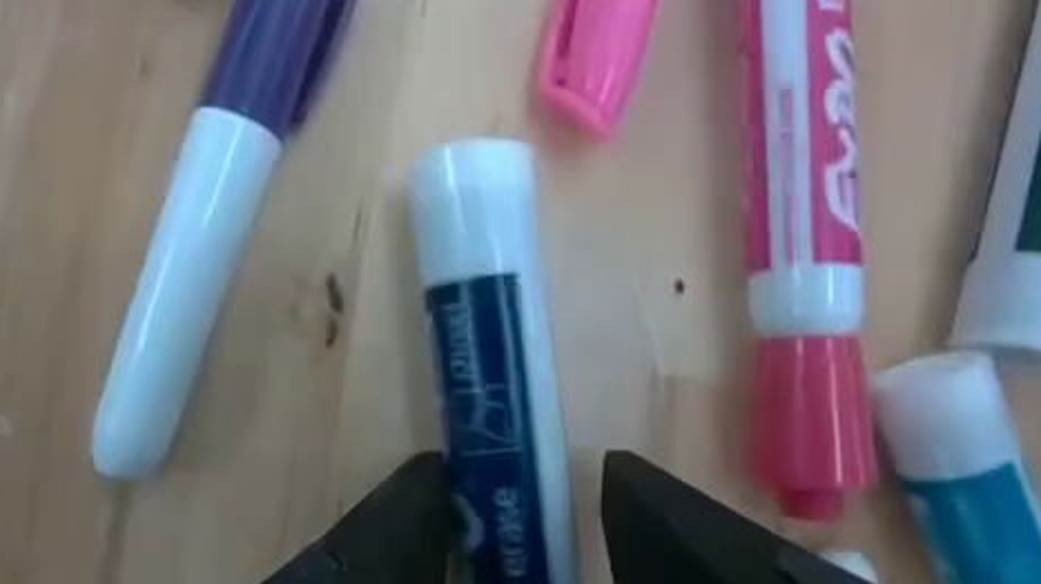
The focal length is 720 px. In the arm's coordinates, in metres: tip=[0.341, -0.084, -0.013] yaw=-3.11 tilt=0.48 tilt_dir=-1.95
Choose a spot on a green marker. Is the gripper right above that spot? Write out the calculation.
Green marker: at (1026, 295)
Going straight down, the gripper lands at: (522, 472)
Gap right in the picture ~ 0.080 m
Gap up in the picture ~ 0.028 m
Picture right, in the arm's axes = (cos(yaw), sin(yaw)) = (cos(-3.11), sin(-3.11)) = (-1.000, -0.032)
Picture up, in the arm's axes = (-sin(yaw), cos(yaw)) = (0.032, -1.000)
Move = gap right * picture right + gap up * picture up = 0.080 * (-1.000, -0.032) + 0.028 * (0.032, -1.000) = (-0.079, -0.031) m
Target = tip + move = (0.341, -0.084) + (-0.079, -0.031) = (0.262, -0.115) m
Distance to move = sqrt((-0.079)**2 + (-0.031)**2) = 0.085 m
Lined up (within 0.02 m)? 0.085 >= 0.02, so no
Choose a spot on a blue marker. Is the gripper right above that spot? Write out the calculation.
Blue marker: at (937, 395)
Going straight down, the gripper lands at: (522, 472)
Gap right in the picture ~ 0.062 m
Gap up in the picture ~ 0.012 m
Picture right, in the arm's axes = (cos(yaw), sin(yaw)) = (cos(-3.11), sin(-3.11)) = (-1.000, -0.032)
Picture up, in the arm's axes = (-sin(yaw), cos(yaw)) = (0.032, -1.000)
Move = gap right * picture right + gap up * picture up = 0.062 * (-1.000, -0.032) + 0.012 * (0.032, -1.000) = (-0.062, -0.014) m
Target = tip + move = (0.341, -0.084) + (-0.062, -0.014) = (0.279, -0.098) m
Distance to move = sqrt((-0.062)**2 + (-0.014)**2) = 0.064 m
Lined up (within 0.02 m)? 0.064 >= 0.02, so no
